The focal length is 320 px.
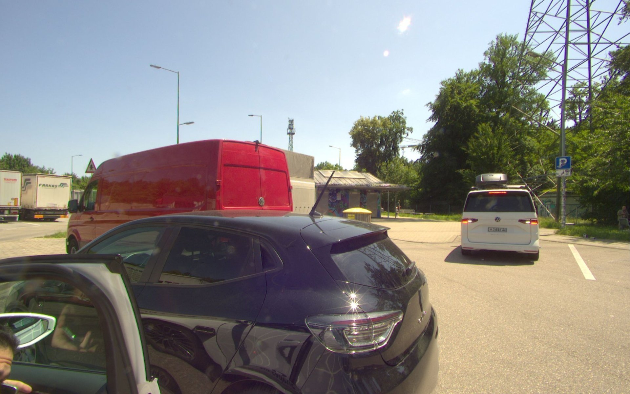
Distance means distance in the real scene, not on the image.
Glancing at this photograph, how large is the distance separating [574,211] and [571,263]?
28523mm

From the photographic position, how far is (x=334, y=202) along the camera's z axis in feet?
96.6

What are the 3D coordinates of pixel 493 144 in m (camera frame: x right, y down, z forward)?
(17.52, -5.57, 31.73)

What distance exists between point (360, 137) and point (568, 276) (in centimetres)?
5741

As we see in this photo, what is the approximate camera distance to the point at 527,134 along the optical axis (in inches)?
1942

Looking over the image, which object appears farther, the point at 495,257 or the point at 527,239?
the point at 495,257

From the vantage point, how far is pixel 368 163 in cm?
6603

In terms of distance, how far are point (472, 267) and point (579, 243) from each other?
7793 mm

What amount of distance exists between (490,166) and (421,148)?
2208cm

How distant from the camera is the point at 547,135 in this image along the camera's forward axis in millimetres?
51913

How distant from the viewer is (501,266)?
792cm

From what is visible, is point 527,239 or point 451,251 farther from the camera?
point 451,251

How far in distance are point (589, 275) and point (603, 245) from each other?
6.80 meters

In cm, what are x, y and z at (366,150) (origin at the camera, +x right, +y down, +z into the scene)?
(1005, -980, 6315)

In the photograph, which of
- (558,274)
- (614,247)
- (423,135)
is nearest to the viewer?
(558,274)

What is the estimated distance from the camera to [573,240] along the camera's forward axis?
13211mm

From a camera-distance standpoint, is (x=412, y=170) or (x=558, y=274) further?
(x=412, y=170)

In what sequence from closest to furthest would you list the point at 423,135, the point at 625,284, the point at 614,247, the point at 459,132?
the point at 625,284, the point at 614,247, the point at 459,132, the point at 423,135

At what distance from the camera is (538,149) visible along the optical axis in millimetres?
54037

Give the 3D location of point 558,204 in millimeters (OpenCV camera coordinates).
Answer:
(23114, 127, 30612)

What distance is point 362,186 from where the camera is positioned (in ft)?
92.3

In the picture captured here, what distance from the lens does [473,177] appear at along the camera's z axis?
33269 millimetres

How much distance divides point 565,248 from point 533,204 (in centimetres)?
466
